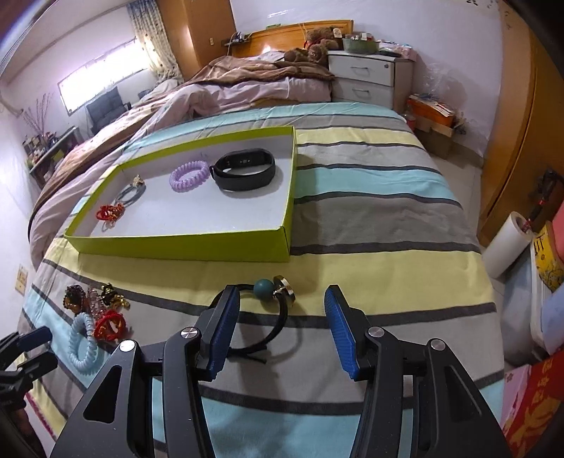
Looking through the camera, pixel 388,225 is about 0.15 m away.
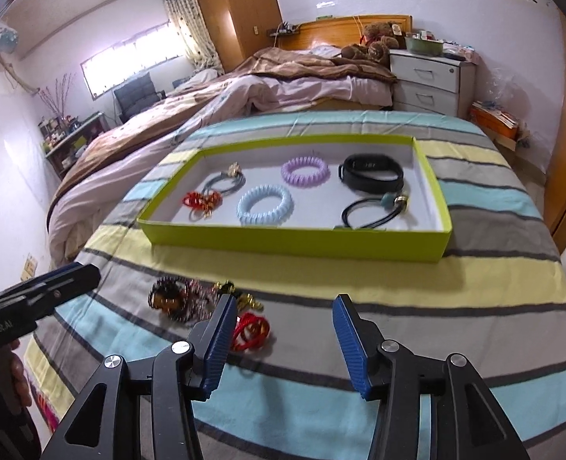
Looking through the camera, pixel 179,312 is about 0.16 m away.
